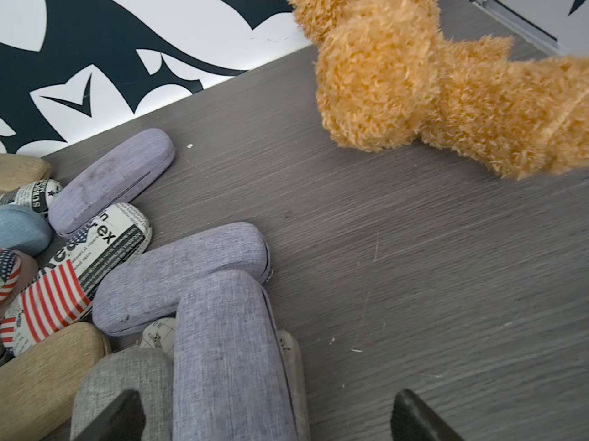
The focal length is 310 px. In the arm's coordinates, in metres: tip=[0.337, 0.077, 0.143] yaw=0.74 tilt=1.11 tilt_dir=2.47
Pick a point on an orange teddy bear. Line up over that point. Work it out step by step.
Orange teddy bear: pixel (529, 116)
Spot straight below the gripper: (336, 434)
Offset right in the image: about 0.147 m
Offset up in the image: about 0.149 m
Image right, in the arm's axes = (cos(yaw), sin(yaw)) = (cos(0.74), sin(0.74)) = (0.738, 0.674)
Image up, in the arm's axes = (-sin(yaw), cos(yaw)) = (-0.674, 0.738)
Move = offset right * image right + offset up * image up = 0.147 * (0.738, 0.674) + 0.149 * (-0.674, 0.738) = (0.008, 0.209) m
Goal = tip + move = (0.337, 0.077) + (0.008, 0.209) = (0.345, 0.286) m
Length of the move = sqrt(0.008^2 + 0.209^2) = 0.209 m
Lined up before the move (within 0.02 m)? 0.209 >= 0.02, so no
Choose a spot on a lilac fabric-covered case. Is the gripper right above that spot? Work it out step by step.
Lilac fabric-covered case: pixel (124, 172)
Spot straight below the gripper: (336, 434)
Offset right in the image: about -0.199 m
Offset up in the image: about 0.229 m
Image right, in the arm's axes = (cos(yaw), sin(yaw)) = (cos(0.74), sin(0.74)) = (0.738, 0.674)
Image up, in the arm's axes = (-sin(yaw), cos(yaw)) = (-0.674, 0.738)
Move = offset right * image right + offset up * image up = -0.199 * (0.738, 0.674) + 0.229 * (-0.674, 0.738) = (-0.301, 0.035) m
Goal = tip + move = (0.337, 0.077) + (-0.301, 0.035) = (0.036, 0.112) m
Length of the move = sqrt((-0.301)^2 + 0.035^2) = 0.303 m
Lined up (within 0.02 m)? 0.303 >= 0.02, so no
